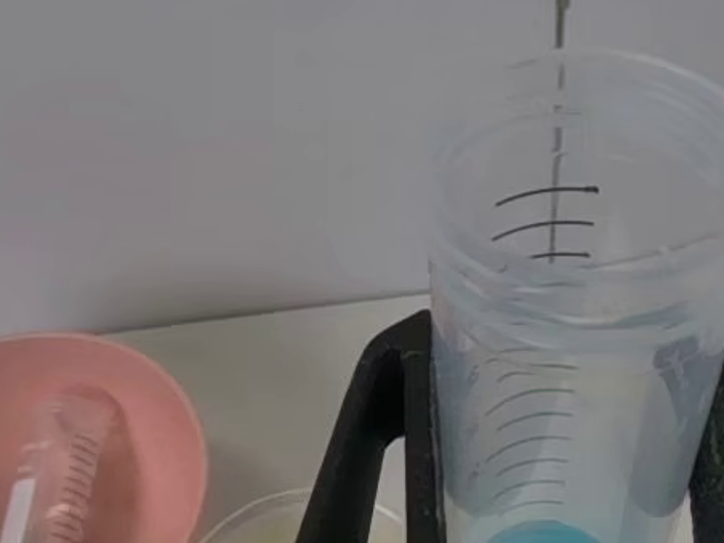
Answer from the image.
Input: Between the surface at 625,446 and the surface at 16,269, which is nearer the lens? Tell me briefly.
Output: The surface at 625,446, by the look of it.
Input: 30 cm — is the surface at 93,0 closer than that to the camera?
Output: no
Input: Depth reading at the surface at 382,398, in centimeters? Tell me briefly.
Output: 11 cm from the camera.
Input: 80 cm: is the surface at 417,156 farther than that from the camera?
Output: no
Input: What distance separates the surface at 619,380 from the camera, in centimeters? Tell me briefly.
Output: Somewhere near 10 cm.
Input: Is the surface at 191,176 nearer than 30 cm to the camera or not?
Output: no
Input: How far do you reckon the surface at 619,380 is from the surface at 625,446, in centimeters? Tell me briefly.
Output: Best guess: 1 cm.
